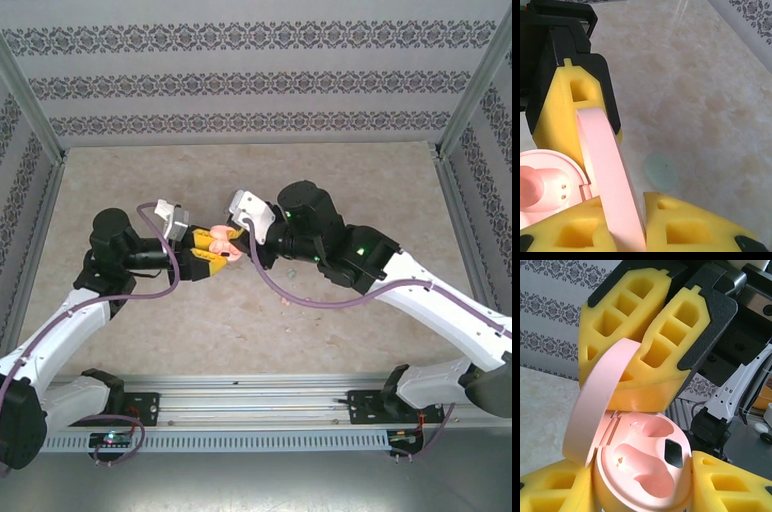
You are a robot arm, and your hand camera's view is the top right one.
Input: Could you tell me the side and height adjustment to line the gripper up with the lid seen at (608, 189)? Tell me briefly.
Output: About 0.007 m left and 0.023 m up.
